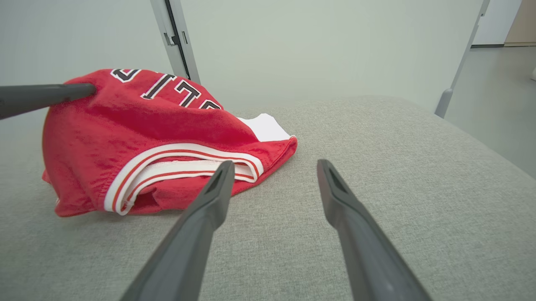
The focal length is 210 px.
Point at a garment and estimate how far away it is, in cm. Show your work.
Pixel: (140, 139)
Edge pixels: (42, 143), (295, 138)
Apparent span = sqrt((295 - 42)**2 + (143 - 138)**2) = 253 px
Real span ~ 25.5 cm
Distance = focal length * real span / apparent span = 210 * 25.5 / 253 = 21.2 cm
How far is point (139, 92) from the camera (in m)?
0.213
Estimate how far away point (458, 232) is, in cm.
18.9
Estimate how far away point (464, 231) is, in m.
0.189
